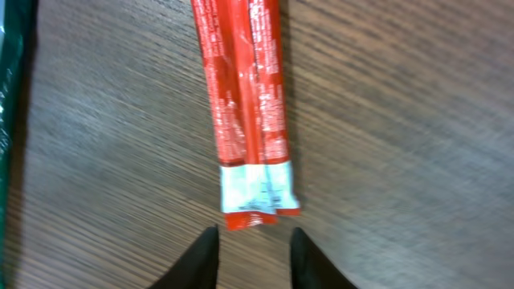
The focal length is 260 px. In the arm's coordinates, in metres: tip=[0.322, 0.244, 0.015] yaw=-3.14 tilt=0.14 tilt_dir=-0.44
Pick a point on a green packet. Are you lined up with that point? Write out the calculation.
Green packet: at (17, 15)
Spot straight below the gripper: (257, 221)
Error right in the picture ≈ -0.096 m
Error up in the picture ≈ 0.076 m
Picture right, in the arm's axes = (cos(yaw), sin(yaw)) = (cos(-3.14), sin(-3.14)) = (-1.000, -0.002)
Picture up, in the arm's axes = (-sin(yaw), cos(yaw)) = (0.002, -1.000)
Move = error right × picture right + error up × picture up = -0.096 × (-1.000, -0.002) + 0.076 × (0.002, -1.000) = (0.096, -0.076) m
Target = tip + move = (0.322, 0.244) + (0.096, -0.076) = (0.418, 0.168) m
Distance to move = √(0.096² + (-0.076)²) = 0.122 m
Lined up (within 0.02 m)? 0.122 ≥ 0.02, so no
